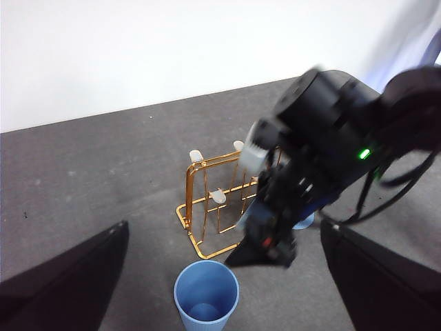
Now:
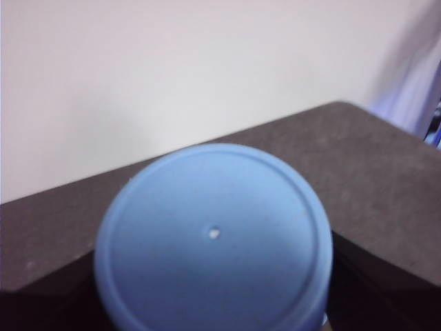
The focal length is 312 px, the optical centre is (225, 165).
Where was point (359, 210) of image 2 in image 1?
hidden
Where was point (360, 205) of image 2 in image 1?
hidden
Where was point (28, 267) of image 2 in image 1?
[69, 175]
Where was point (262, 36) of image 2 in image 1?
out of view
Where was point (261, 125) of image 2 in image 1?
[266, 82]
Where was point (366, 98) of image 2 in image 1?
[362, 67]
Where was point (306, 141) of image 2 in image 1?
hidden
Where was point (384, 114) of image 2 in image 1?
[374, 85]
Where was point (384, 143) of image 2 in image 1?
hidden
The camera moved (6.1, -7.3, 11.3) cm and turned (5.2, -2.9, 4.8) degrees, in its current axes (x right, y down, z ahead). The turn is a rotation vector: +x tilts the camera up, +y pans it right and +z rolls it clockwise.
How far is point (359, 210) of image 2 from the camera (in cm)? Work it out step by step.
Match in image 1: hidden, so can't triangulate
Estimated depth: about 66.8 cm
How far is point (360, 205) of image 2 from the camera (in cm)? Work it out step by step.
Match in image 1: hidden, so can't triangulate
Estimated depth: about 67.9 cm
